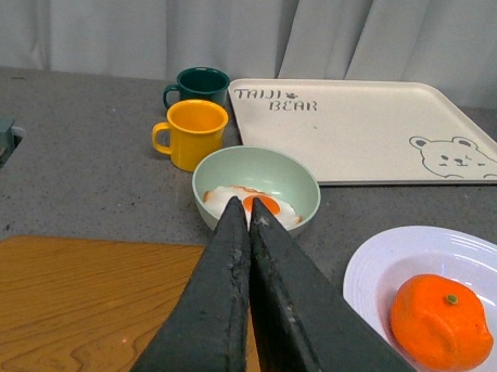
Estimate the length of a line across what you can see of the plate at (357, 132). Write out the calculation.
Real size ≈ 38.1 cm
Edges: (240, 132), (483, 132)
Size in the image = 483 − 240 = 243 px
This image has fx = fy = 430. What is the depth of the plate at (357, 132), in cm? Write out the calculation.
Depth = focal length × real size ÷ size in the image = 430 × 38.1 ÷ 243 = 67.4 cm
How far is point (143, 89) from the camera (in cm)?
75.0
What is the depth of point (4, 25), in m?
0.739
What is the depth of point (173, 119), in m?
0.554
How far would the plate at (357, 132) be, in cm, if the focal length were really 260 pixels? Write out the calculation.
Depth = focal length × real size ÷ size in the image = 260 × 38.1 ÷ 243 = 40.8 cm
